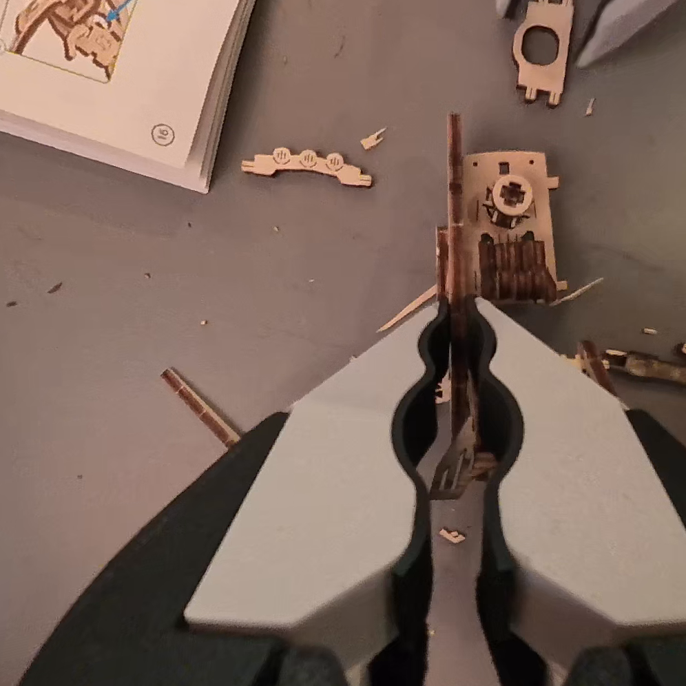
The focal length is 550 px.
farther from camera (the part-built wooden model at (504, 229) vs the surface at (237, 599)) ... the part-built wooden model at (504, 229)
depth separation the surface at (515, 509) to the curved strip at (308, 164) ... 11.8 cm
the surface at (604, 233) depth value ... 17.8 cm
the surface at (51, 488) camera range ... 21.3 cm
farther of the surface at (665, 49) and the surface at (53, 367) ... the surface at (53, 367)
